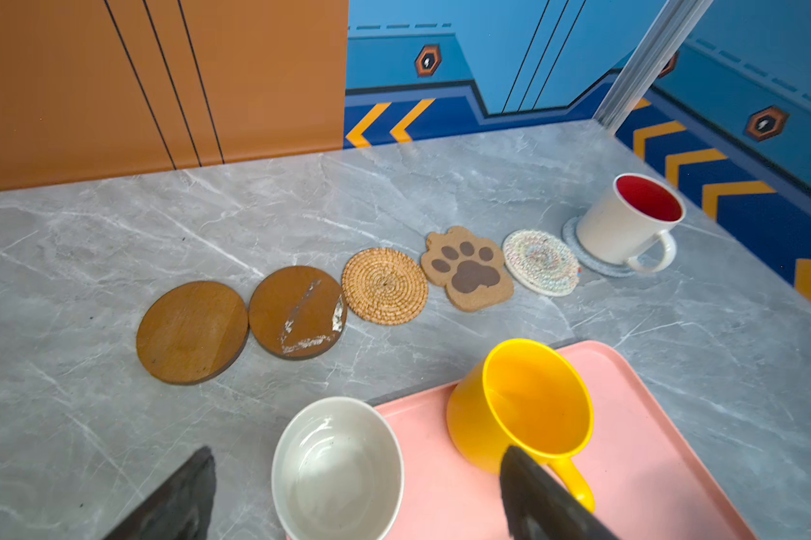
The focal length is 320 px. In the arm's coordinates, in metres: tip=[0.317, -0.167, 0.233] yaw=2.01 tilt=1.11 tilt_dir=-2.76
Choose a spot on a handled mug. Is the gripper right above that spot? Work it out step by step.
Handled mug: at (520, 402)
Spot straight below the gripper: (330, 515)
Offset right in the image ≈ 0.168 m
Offset up in the image ≈ 0.077 m
Image right, in the arm's axes = (cos(yaw), sin(yaw)) = (cos(2.01), sin(2.01)) = (-0.425, 0.905)
Image up, in the arm's axes = (-sin(yaw), cos(yaw)) = (-0.905, -0.425)
Move = offset right * image right + offset up * image up = 0.168 * (-0.425, 0.905) + 0.077 * (-0.905, -0.425) = (-0.141, 0.119) m
Target = tip + move = (0.317, -0.167) + (-0.141, 0.119) = (0.176, -0.048) m
Distance to move = sqrt((-0.141)^2 + 0.119^2) = 0.185 m
Lined up (within 0.02 m)? 0.185 >= 0.02, so no
